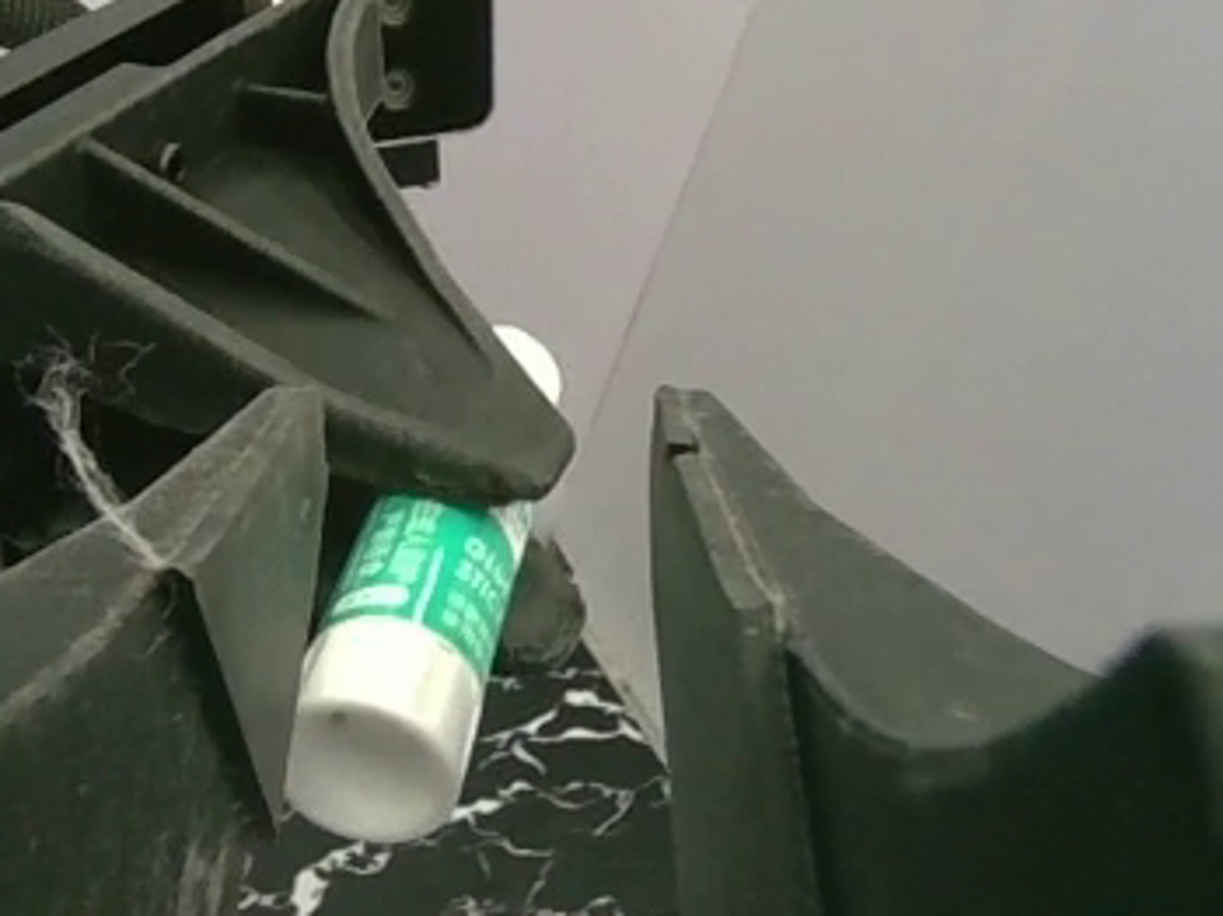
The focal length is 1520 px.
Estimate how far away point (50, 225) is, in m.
0.184
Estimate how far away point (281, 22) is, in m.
0.245
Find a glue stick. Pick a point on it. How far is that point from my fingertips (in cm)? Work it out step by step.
Where the fingertips would meet: at (478, 419), depth ≈ 14.9 cm
Glue stick: at (414, 617), depth ≈ 15.8 cm
Ahead = object depth − fingertip depth = 15.8 − 14.9 = 0.9 cm
Right of the fingertips ≈ -0.7 cm
Down from the fingertips ≈ 2.2 cm
Straight-line distance = √(ahead² + right² + down²) = √(0.9² + (-0.7)² + 2.2²) = 2.5 cm
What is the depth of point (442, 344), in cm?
19.4
